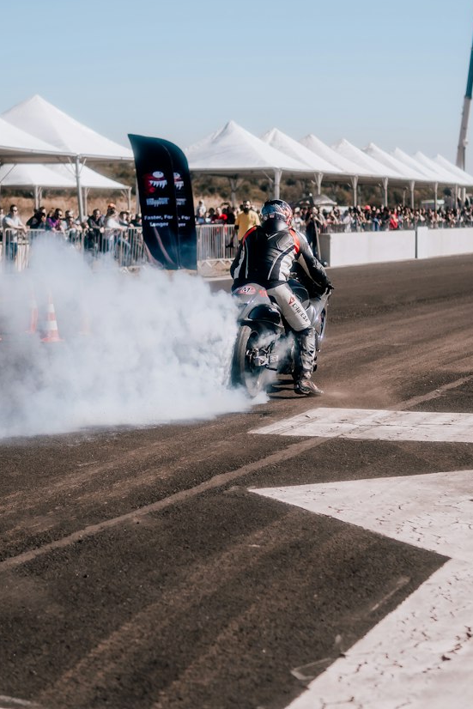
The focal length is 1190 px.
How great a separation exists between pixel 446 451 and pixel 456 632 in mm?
3631

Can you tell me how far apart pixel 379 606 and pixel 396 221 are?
4733 centimetres

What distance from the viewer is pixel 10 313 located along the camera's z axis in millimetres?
18397

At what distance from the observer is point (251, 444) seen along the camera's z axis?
27.9 ft

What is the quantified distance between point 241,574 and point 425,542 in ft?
3.38

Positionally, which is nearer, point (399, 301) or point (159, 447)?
point (159, 447)

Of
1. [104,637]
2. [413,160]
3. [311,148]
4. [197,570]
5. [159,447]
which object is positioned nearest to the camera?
[104,637]

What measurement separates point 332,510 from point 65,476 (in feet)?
6.20

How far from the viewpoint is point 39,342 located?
584 inches

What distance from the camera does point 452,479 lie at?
7.28m

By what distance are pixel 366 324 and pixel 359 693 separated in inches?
541

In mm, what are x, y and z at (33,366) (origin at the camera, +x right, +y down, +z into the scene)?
(-2156, 119, 12778)

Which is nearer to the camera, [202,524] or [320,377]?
[202,524]

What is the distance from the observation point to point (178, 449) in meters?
8.34

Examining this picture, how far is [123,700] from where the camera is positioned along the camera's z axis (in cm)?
401

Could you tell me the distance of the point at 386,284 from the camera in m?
26.8

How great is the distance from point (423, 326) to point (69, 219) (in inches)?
723

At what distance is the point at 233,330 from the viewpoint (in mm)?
11249

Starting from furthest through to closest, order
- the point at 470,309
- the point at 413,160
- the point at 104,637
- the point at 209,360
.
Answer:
the point at 413,160 → the point at 470,309 → the point at 209,360 → the point at 104,637

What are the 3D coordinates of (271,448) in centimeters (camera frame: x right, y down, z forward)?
(25, 65, 833)

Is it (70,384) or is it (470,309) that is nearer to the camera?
(70,384)

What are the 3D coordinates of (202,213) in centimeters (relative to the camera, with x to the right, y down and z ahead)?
(-100, -411, 3460)

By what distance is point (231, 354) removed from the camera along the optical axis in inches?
421
